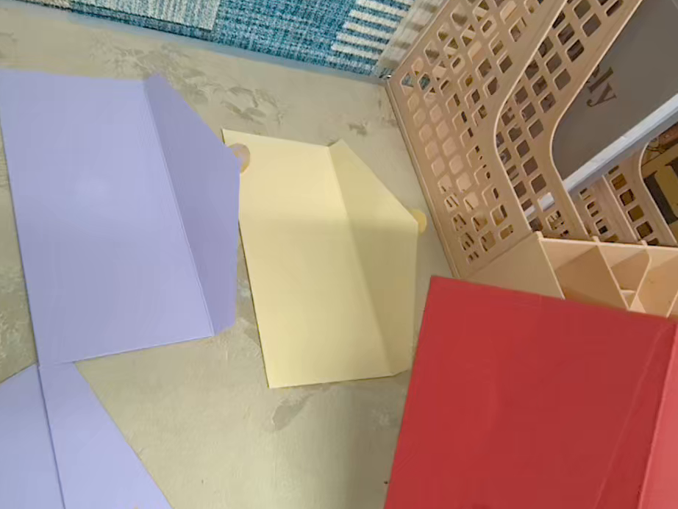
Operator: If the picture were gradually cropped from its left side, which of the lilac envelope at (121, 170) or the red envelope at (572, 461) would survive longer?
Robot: The red envelope.
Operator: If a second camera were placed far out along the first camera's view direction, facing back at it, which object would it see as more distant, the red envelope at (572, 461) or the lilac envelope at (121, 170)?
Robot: The red envelope.
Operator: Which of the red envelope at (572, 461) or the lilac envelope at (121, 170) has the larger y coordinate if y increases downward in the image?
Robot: The red envelope.
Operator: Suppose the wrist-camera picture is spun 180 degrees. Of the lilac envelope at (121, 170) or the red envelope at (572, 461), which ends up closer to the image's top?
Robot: The red envelope.
